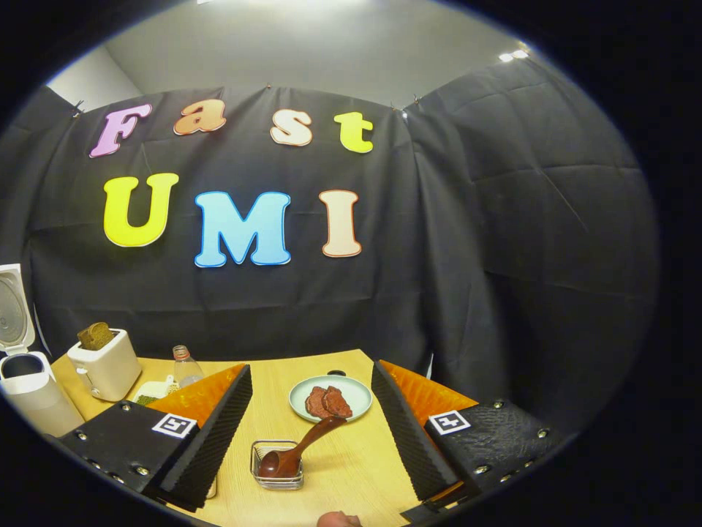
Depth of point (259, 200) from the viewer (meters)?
It's 0.819 meters away.
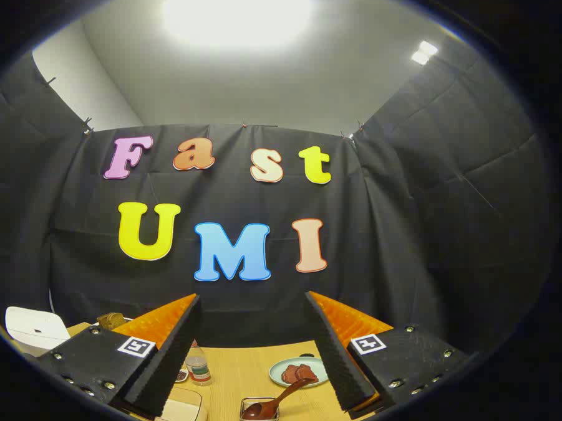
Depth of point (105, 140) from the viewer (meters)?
It's 0.872 meters away.
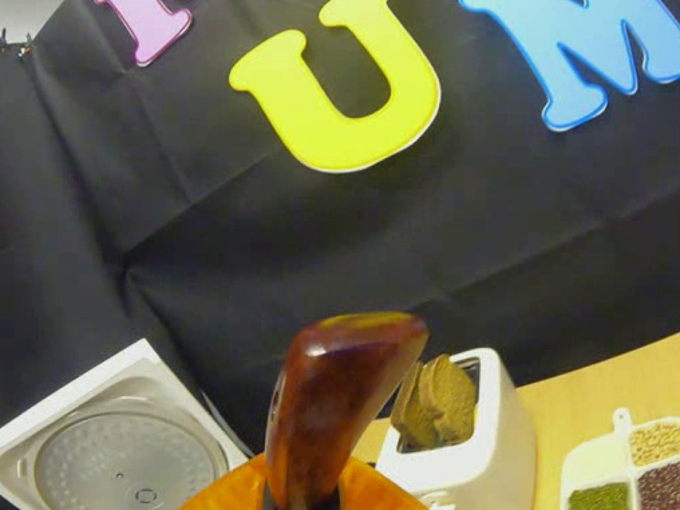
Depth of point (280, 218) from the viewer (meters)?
It's 0.785 meters away.
